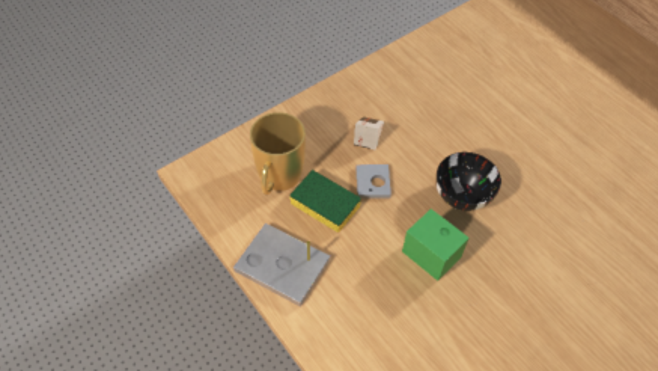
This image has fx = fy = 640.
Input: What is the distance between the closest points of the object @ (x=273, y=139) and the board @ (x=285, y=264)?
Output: 0.051 metres
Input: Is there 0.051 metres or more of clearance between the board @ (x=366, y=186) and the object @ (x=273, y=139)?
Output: yes
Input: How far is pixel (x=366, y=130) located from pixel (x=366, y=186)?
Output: 0.108 metres
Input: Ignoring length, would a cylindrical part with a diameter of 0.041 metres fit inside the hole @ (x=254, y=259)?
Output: no
